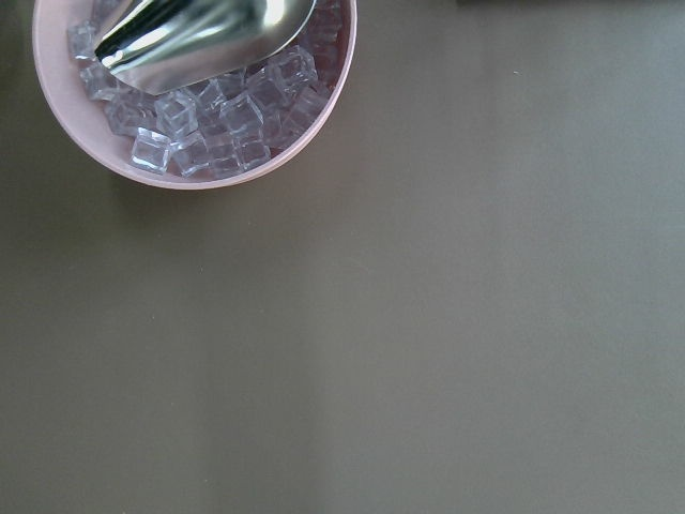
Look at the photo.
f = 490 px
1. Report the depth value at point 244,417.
39.5 cm
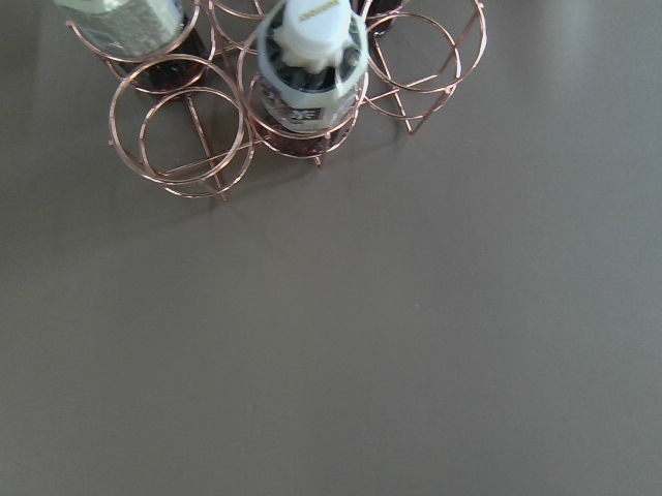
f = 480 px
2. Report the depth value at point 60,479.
41.5 cm
